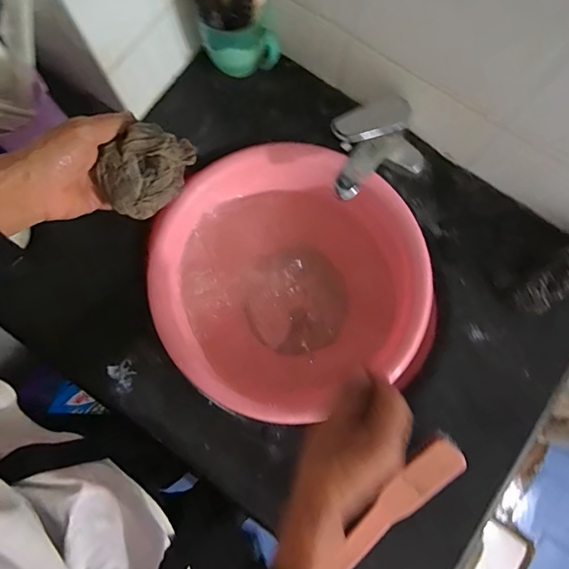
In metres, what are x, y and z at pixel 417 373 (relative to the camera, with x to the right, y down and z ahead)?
(0.162, 0.109, 0.532)

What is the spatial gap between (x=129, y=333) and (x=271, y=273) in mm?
202

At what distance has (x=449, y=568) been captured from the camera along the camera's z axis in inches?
19.28

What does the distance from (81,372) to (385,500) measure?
37.6 cm

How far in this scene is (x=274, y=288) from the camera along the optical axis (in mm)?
606

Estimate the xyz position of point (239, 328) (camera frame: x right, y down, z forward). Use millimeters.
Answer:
(-62, 60, 596)

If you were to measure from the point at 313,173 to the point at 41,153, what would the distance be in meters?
0.347

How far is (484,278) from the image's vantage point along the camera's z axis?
0.562 metres

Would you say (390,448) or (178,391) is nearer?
(390,448)

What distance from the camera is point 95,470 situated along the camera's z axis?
40.1 centimetres

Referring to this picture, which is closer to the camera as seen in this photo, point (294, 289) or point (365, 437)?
point (365, 437)

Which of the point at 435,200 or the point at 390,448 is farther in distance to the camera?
the point at 435,200

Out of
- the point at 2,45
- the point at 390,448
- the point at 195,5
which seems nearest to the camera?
the point at 390,448

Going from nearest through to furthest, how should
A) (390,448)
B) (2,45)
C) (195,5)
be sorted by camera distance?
(390,448), (2,45), (195,5)

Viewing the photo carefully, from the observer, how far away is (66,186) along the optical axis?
1.252ft

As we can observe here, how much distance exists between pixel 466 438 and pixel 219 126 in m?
0.505

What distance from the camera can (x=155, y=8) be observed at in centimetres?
50.0

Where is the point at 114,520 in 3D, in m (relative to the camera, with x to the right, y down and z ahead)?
(-0.135, 0.188, 0.347)

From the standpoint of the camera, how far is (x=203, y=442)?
51.1 centimetres

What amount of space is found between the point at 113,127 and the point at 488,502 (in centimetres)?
57.1

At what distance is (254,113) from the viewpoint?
0.597 m

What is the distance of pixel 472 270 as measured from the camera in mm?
568

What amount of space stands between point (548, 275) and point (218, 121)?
0.469 m
